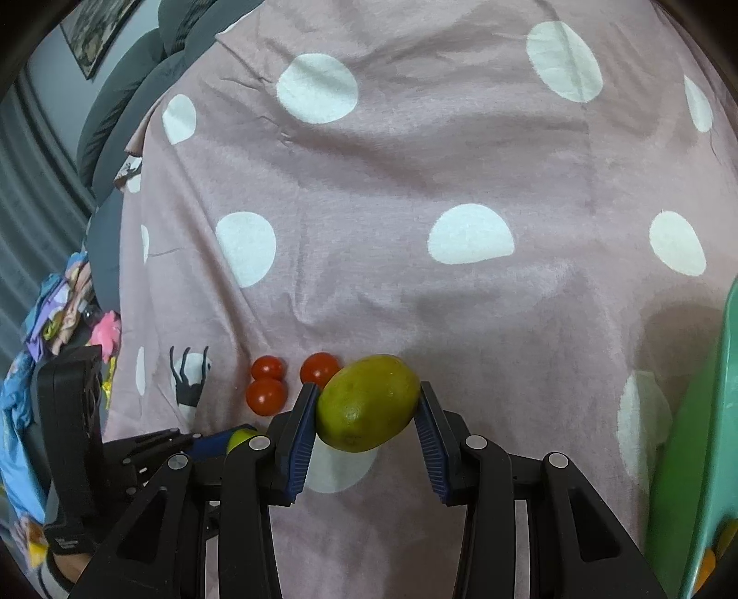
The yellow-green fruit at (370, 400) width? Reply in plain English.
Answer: The yellow-green fruit at (370, 400) has a width of 45 millimeters.
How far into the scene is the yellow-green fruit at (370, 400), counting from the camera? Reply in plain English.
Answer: The camera sees the yellow-green fruit at (370, 400) at a depth of 100 millimeters.
